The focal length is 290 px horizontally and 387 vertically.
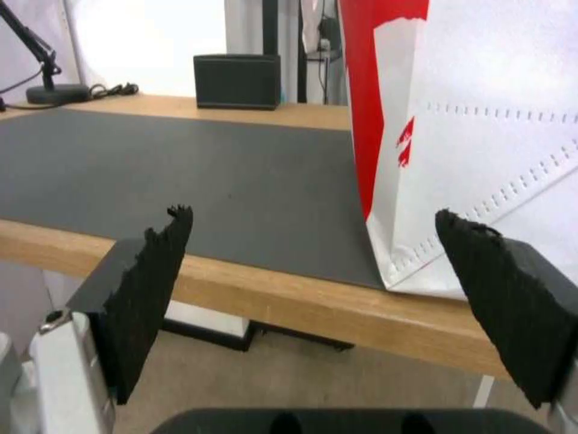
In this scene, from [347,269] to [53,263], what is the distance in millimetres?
279

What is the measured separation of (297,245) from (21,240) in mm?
270

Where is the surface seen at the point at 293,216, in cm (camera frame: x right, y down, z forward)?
(0.3, -0.2, 29.8)

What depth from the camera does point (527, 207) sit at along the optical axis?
0.17 metres

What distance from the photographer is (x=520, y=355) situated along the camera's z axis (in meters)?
0.08

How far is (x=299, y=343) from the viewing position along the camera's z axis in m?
1.28

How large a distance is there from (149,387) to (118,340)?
124.4 centimetres

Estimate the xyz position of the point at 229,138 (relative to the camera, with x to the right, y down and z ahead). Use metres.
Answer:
(-0.109, -0.106, 0.522)

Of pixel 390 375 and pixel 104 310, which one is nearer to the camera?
pixel 104 310

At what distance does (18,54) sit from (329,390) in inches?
55.52

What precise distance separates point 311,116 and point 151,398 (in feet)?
3.21

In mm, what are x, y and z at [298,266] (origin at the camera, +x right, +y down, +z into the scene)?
(7, 28, 233)

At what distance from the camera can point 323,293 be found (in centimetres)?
20.8

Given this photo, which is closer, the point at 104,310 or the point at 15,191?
the point at 104,310

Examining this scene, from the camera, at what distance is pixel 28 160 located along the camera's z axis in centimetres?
43.8

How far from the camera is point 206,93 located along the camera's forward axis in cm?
73.4

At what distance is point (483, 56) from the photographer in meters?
0.16

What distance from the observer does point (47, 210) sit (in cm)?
31.9

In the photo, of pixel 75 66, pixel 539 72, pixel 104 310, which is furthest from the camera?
pixel 75 66

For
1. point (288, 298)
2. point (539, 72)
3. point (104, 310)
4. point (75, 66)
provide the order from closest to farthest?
point (104, 310) < point (539, 72) < point (288, 298) < point (75, 66)

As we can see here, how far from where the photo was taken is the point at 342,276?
22.0 centimetres

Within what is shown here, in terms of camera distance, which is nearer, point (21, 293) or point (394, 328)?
point (394, 328)

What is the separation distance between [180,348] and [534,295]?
4.436 ft
